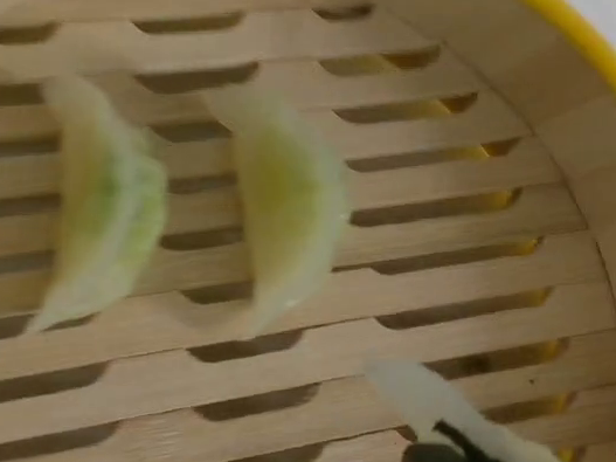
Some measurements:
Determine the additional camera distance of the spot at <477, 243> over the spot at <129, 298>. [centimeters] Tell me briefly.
Just about 3.9 cm.
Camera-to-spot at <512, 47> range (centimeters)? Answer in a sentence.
It's 28.2 cm away.
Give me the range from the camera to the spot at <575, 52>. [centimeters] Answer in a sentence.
It's about 28.1 cm away.
